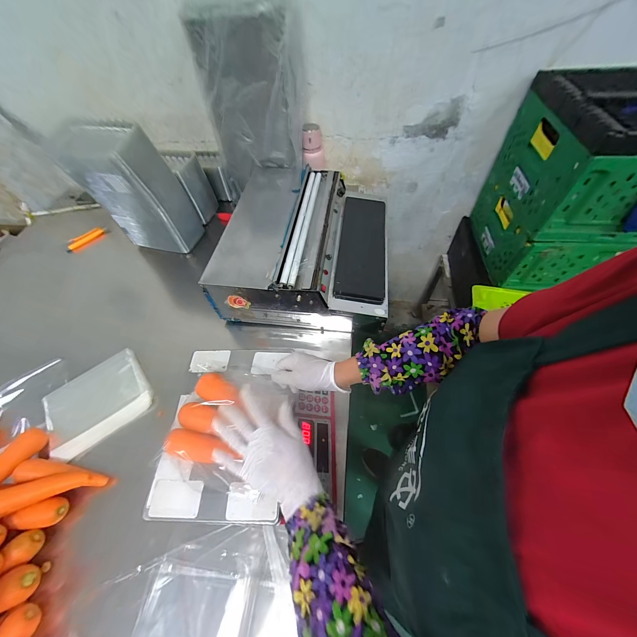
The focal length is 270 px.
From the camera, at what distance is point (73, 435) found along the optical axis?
60.2 cm

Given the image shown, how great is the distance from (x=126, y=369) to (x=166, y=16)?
92.8 centimetres

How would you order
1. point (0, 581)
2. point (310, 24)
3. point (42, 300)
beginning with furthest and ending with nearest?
point (42, 300) > point (310, 24) > point (0, 581)

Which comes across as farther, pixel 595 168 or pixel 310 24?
pixel 310 24

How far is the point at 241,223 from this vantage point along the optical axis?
73.1 centimetres

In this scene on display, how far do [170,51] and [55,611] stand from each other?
1311mm

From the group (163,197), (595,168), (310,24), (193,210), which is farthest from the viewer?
(193,210)

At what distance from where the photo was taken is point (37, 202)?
52.08 inches

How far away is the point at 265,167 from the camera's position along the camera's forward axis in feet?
2.75

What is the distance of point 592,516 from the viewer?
0.475 ft

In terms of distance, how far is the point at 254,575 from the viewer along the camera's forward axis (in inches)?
17.70

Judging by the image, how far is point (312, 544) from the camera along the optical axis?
0.29 m

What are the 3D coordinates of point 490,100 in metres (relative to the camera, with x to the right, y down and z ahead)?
(0.472, -0.598, 0.736)

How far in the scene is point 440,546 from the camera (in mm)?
214

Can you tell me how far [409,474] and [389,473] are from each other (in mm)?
979

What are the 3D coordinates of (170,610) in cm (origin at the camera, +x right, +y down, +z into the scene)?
(-24.3, 48.0, 44.1)

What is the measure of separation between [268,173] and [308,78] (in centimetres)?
26.5

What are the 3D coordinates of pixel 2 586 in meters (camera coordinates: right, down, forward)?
(-0.519, 0.439, 0.440)

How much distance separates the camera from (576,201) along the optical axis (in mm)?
600

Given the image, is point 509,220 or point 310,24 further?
point 509,220

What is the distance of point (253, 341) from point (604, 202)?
33.98 inches

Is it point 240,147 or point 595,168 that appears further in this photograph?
point 240,147

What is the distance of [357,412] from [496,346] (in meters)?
1.16
